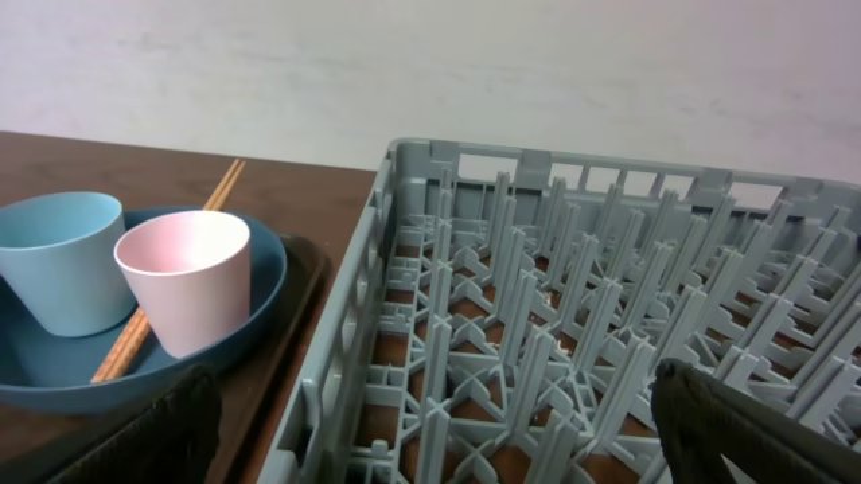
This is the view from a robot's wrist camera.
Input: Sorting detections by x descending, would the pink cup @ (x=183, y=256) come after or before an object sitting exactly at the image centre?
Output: After
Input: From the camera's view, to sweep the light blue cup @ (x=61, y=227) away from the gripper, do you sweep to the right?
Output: No
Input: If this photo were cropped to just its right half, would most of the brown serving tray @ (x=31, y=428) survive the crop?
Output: No
